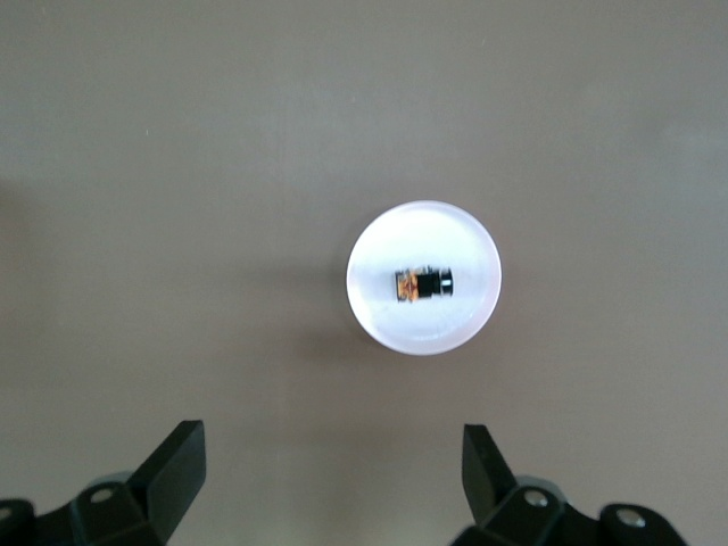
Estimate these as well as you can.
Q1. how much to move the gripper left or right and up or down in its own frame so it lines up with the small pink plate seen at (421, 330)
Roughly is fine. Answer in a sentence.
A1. In the gripper frame, pointing the fingers straight at the small pink plate seen at (421, 330) calls for a shift of 8 centimeters to the right and 5 centimeters down.

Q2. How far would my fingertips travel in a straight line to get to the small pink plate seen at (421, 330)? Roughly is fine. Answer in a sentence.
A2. The Euclidean distance from the gripper fingertips to the small pink plate seen at (421, 330) is 40 centimeters.

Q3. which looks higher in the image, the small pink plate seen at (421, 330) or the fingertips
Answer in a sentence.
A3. In the image, the small pink plate seen at (421, 330) appears higher than the fingertips.

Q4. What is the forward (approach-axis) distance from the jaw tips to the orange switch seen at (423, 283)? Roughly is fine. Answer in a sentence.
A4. For the fingertips to be even with the orange switch seen at (423, 283), the arm must advance 35 centimeters.

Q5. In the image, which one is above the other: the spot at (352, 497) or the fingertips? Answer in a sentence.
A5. The fingertips appear above the spot at (352, 497) in the image.

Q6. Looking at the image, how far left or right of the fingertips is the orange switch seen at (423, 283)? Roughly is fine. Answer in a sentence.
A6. The side offset from the fingertips to the orange switch seen at (423, 283) works out to 8 centimeters to the right.

